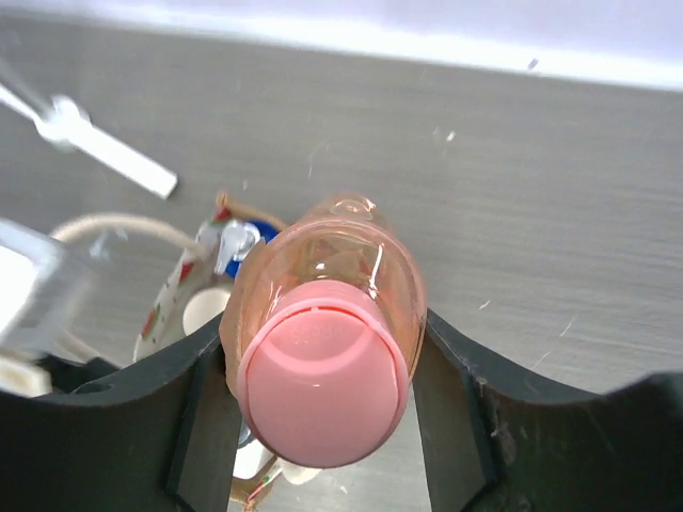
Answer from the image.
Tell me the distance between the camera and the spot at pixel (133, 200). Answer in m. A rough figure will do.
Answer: 0.52
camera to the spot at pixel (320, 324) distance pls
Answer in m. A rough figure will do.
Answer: 0.09
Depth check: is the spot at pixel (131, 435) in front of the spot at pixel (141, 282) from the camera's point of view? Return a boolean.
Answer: true
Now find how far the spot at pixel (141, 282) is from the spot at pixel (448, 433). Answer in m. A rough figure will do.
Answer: 0.48
